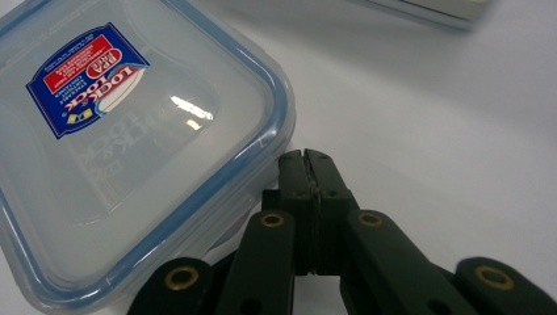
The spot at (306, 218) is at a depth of 78 mm.
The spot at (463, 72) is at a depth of 131 mm.
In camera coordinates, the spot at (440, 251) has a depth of 108 mm.
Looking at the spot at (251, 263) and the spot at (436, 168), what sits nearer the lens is the spot at (251, 263).
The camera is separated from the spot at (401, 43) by 142 mm.
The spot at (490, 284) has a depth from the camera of 52 mm.
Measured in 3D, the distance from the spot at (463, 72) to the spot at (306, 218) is 109 mm.
